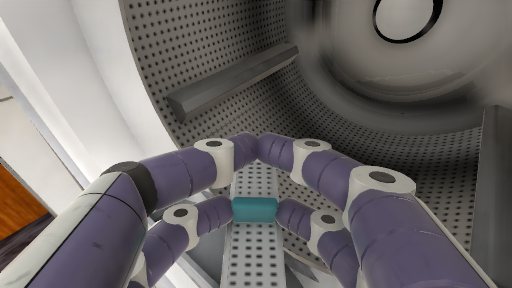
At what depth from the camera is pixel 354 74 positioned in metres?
0.486

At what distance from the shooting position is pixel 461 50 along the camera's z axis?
1.213 feet

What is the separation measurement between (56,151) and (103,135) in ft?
0.237

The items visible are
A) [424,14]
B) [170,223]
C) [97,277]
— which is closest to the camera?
[97,277]

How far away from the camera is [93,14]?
0.202 meters

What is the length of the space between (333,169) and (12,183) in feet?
5.890

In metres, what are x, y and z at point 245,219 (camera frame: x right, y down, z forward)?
(-0.009, 0.066, 0.207)

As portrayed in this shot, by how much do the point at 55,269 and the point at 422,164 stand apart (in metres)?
0.474

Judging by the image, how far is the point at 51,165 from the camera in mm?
447

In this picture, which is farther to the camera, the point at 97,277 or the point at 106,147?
the point at 106,147

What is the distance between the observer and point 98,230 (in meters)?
0.072

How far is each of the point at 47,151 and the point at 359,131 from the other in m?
0.622

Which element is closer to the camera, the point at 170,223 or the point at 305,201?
the point at 170,223

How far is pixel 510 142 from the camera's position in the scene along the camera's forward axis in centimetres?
29.2

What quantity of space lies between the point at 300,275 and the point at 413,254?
185 millimetres

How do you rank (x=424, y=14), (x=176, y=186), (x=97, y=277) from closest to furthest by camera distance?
(x=97, y=277) → (x=176, y=186) → (x=424, y=14)

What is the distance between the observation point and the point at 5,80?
0.230 meters

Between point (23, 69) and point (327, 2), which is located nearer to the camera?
point (23, 69)

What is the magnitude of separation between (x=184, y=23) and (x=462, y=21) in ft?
1.360

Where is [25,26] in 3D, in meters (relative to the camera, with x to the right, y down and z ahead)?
(-0.180, -0.092, 0.184)

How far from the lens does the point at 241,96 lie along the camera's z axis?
0.448 meters

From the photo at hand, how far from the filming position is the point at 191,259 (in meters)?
0.223

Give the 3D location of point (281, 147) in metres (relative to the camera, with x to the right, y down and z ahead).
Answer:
(0.018, 0.002, 0.165)
